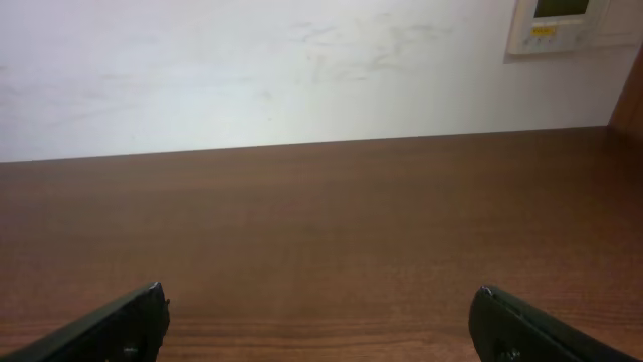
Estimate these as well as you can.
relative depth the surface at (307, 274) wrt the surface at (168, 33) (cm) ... -20
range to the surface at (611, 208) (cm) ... 40
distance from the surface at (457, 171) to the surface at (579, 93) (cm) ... 31
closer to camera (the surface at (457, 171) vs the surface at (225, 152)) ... surface at (457, 171)
